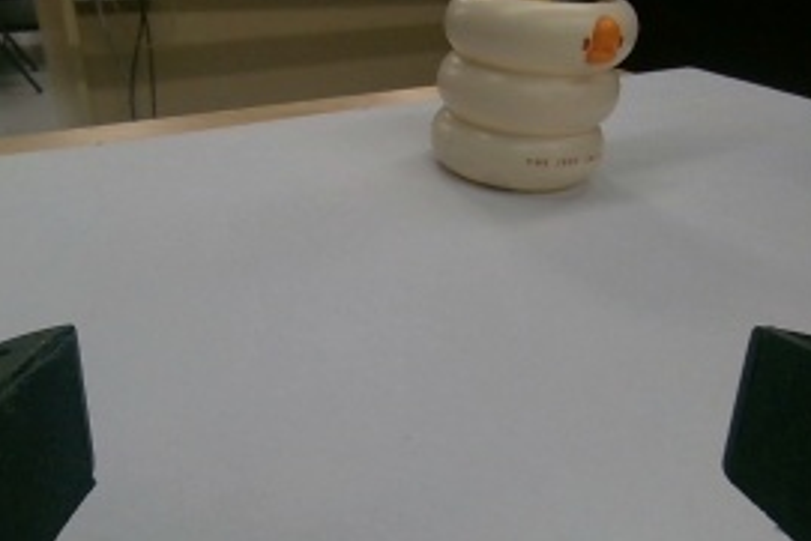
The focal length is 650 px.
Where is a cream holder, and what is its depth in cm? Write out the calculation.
Location: (531, 79)
Endpoints: (442, 70), (615, 103)
Apparent size = √((615 − 442)² + (103 − 70)²) = 176 px
True size ≈ 9.6 cm
Depth = focal length × true size ÷ apparent size = 650 × 9.6 ÷ 176 = 35.5 cm
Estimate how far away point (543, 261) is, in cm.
30.7
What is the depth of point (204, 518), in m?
0.177
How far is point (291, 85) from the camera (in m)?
1.621
